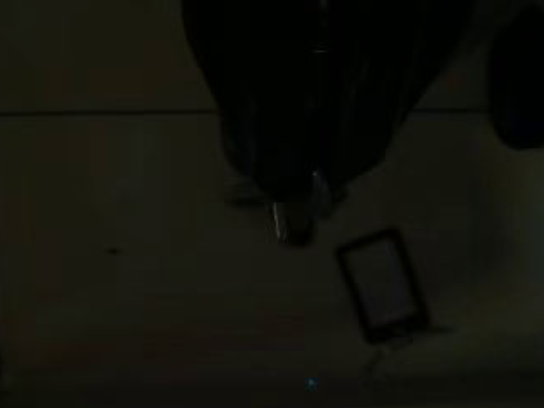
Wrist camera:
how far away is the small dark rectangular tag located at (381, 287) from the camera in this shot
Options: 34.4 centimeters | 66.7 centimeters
66.7 centimeters
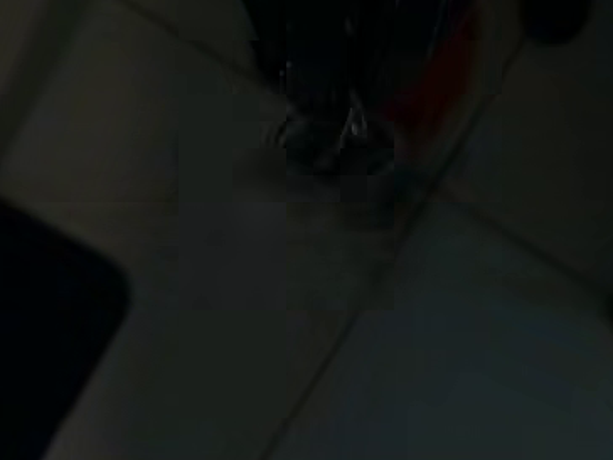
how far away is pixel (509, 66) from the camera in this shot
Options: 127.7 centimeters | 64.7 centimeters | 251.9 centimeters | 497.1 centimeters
64.7 centimeters
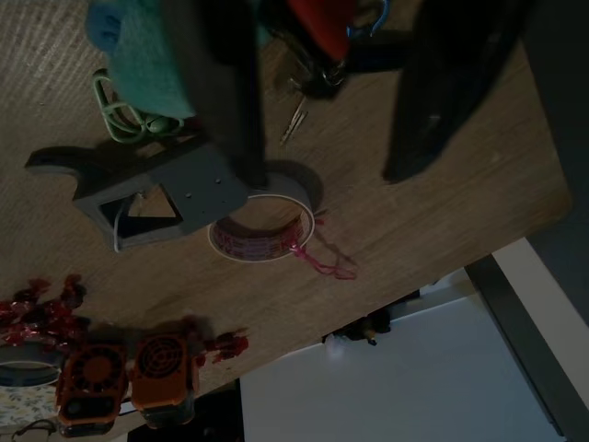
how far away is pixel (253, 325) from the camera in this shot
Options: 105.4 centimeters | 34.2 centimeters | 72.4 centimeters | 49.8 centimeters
49.8 centimeters
